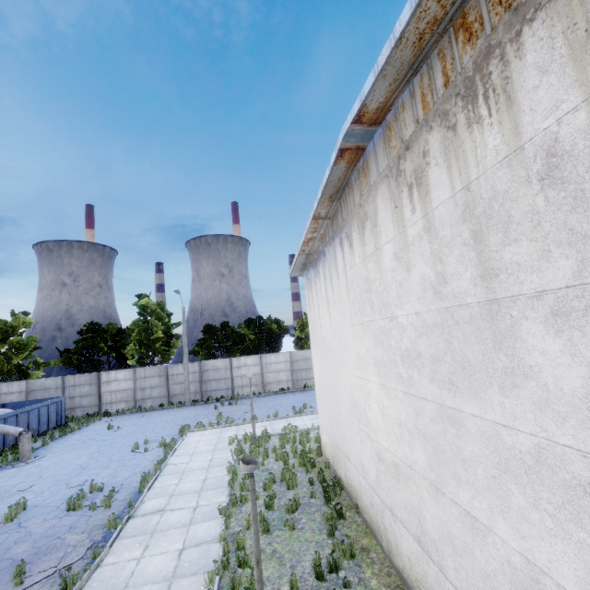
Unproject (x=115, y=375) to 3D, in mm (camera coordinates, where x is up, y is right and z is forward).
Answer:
(-7332, -16297, 26812)

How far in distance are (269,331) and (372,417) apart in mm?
26225

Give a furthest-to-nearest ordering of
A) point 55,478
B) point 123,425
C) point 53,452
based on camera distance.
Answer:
1. point 123,425
2. point 53,452
3. point 55,478

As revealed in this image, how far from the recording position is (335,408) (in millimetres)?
9992

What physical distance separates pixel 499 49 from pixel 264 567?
9884 mm

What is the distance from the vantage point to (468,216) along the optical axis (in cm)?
351

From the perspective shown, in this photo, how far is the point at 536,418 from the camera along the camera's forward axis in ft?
9.36

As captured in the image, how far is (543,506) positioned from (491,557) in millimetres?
1322

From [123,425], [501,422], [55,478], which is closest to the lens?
[501,422]

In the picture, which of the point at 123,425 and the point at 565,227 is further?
the point at 123,425

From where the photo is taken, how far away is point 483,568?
3711 mm

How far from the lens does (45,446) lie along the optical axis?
1817 centimetres

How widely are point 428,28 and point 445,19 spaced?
0.62ft

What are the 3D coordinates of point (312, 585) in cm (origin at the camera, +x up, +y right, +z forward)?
(-605, 35, 613)

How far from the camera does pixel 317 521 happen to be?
27.0 ft

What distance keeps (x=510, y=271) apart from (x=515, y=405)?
1392 millimetres

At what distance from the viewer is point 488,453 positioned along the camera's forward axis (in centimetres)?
349

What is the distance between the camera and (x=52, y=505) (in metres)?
10.7

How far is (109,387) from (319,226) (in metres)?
26.8

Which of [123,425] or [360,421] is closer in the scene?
[360,421]

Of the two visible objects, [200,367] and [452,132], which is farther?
[200,367]

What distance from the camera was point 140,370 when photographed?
27.2m

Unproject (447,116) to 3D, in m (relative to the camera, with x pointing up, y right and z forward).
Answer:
(2.25, 1.93, 3.73)
